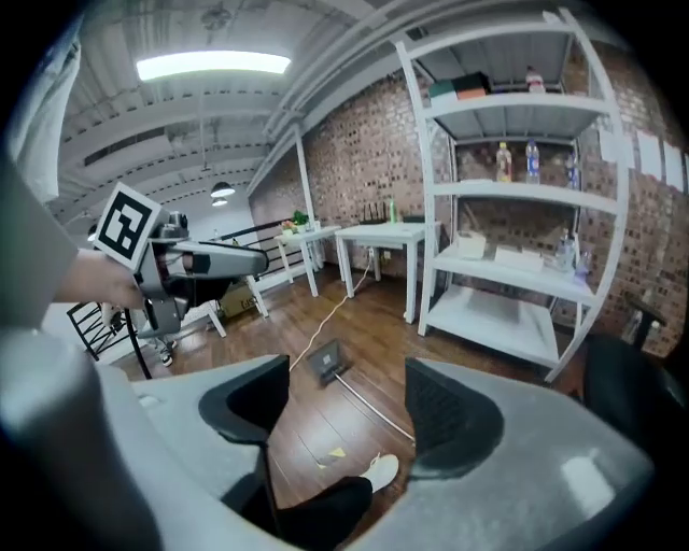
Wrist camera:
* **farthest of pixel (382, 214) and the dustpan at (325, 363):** pixel (382, 214)
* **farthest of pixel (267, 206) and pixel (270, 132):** pixel (267, 206)
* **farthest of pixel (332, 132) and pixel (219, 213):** pixel (219, 213)
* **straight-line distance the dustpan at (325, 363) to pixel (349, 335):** 0.36 meters
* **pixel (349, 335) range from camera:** 1.29 meters
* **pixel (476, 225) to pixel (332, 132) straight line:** 2.07 meters
